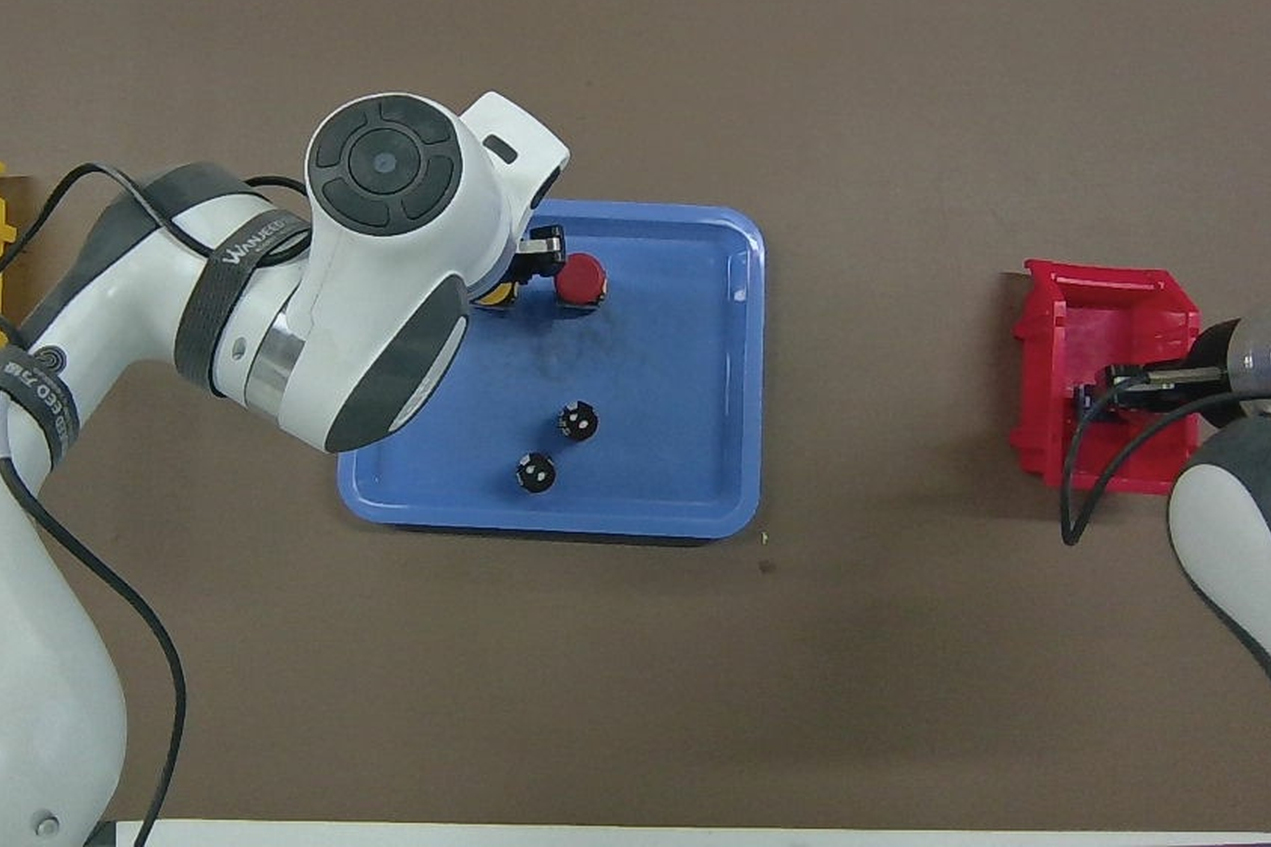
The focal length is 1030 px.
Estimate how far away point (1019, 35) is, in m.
0.885
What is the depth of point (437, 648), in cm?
82.5
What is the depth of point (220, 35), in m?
0.884
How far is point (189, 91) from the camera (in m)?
0.880
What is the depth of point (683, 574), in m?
0.836
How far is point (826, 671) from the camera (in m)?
0.821
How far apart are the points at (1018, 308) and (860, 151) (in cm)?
18.3
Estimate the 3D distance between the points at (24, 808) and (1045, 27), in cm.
89.7
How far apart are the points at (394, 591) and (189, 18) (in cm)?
51.5
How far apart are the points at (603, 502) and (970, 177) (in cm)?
41.3
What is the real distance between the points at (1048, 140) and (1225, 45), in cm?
17.5
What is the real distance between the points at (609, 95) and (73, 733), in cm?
64.6
